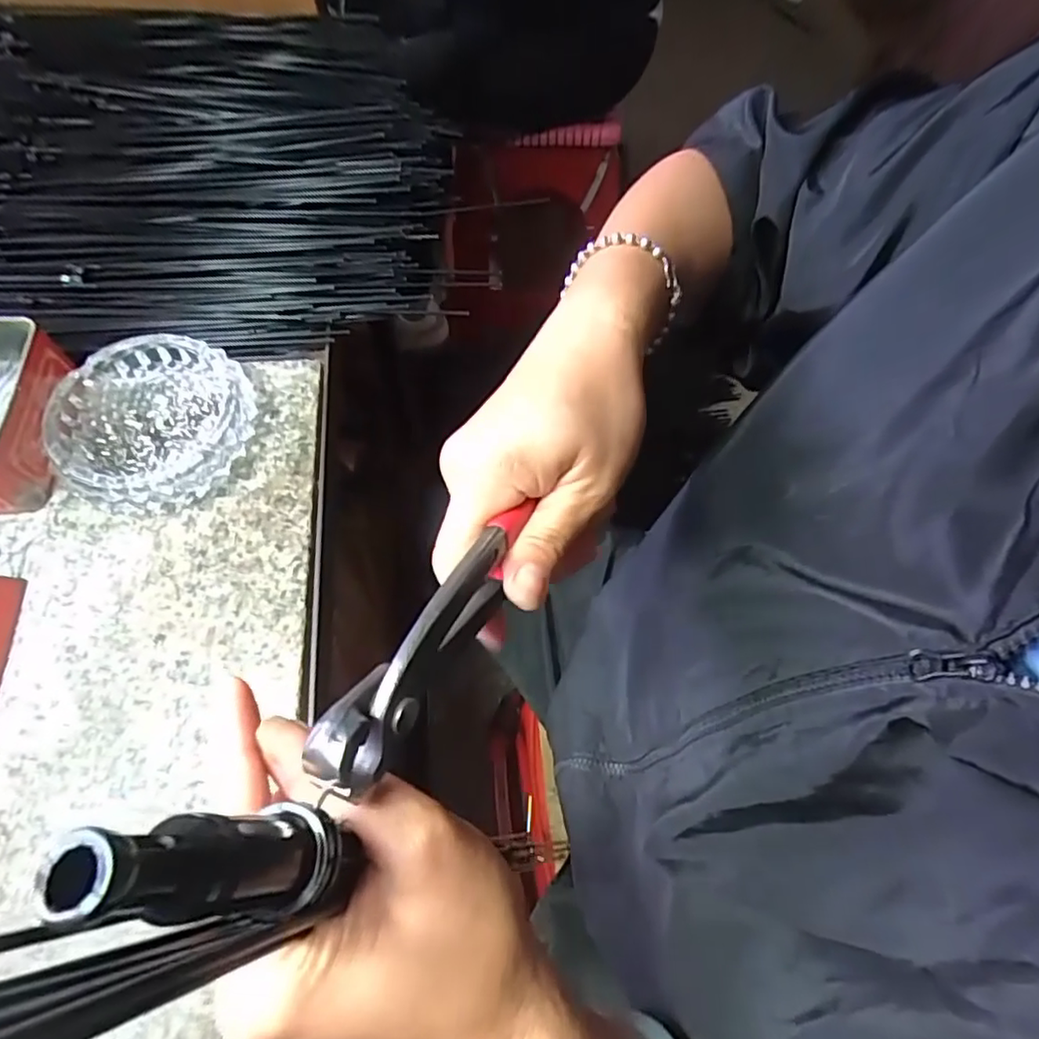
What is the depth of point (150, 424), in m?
0.379
